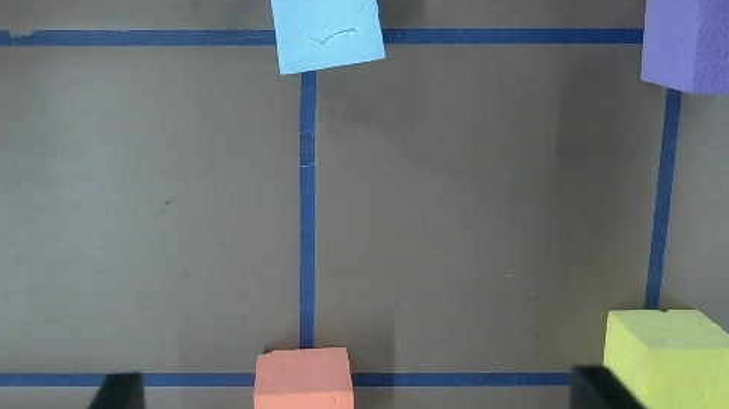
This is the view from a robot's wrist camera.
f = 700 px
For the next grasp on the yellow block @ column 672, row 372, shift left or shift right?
Right
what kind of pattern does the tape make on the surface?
the strips of blue tape form straight lines that make a grid.
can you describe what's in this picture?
it's a view down at a grey-brown surface marked with blue tape lines, with light blue, purple, orange and yellow blocks around the edges and the dark tips of a gripper at the bottom.
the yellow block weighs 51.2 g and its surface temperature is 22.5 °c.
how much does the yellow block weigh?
the yellow block weighs 51.2 g.
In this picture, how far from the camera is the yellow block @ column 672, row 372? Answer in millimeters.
419 mm
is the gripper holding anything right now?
no, nothing
